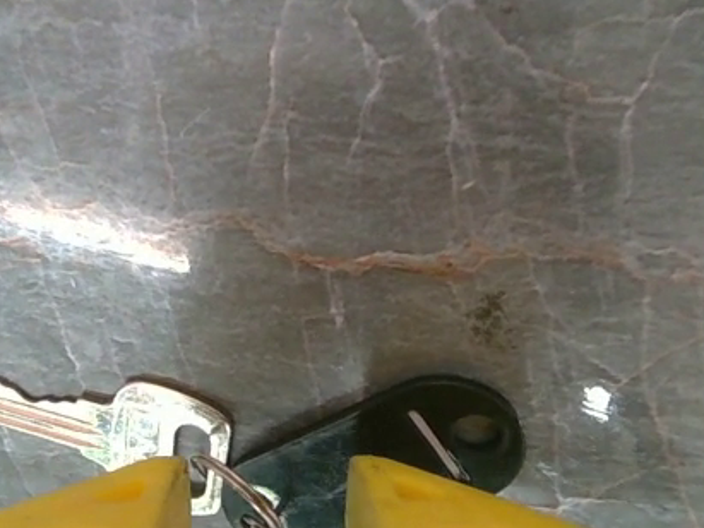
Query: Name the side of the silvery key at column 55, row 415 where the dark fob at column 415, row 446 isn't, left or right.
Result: left
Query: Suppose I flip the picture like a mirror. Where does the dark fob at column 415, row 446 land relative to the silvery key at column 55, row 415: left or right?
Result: left
